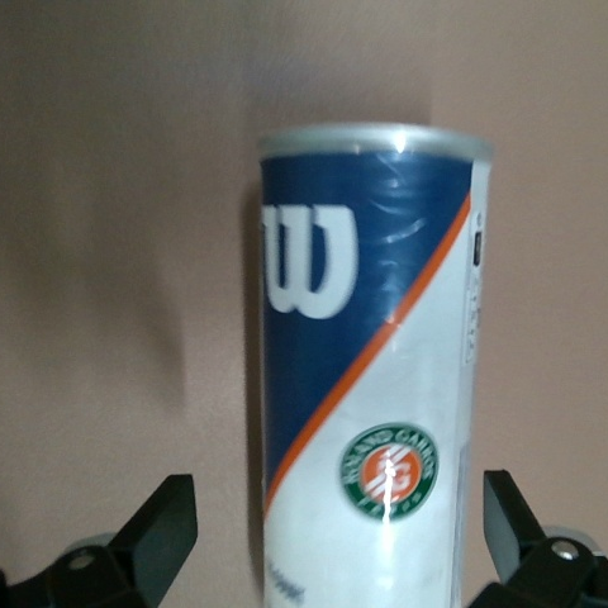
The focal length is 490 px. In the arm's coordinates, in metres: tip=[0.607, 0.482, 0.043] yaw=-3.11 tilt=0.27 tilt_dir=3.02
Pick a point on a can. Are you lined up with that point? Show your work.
Can: pixel (374, 208)
Where the gripper would land: (340, 484)
Offset right in the image ~ 0.005 m
Offset up in the image ~ 0.089 m
Image right, in the arm's axes = (cos(yaw), sin(yaw)) = (cos(-3.11), sin(-3.11)) = (-1.000, -0.032)
Image up, in the arm's axes = (-sin(yaw), cos(yaw)) = (0.032, -1.000)
Move = offset right * image right + offset up * image up = 0.005 * (-1.000, -0.032) + 0.089 * (0.032, -1.000) = (-0.002, -0.089) m
Target = tip + move = (0.607, 0.482) + (-0.002, -0.089) = (0.605, 0.393) m
Length of the move = sqrt((-0.002)**2 + (-0.089)**2) = 0.089 m
Lined up (within 0.02 m)? 0.089 >= 0.02, so no
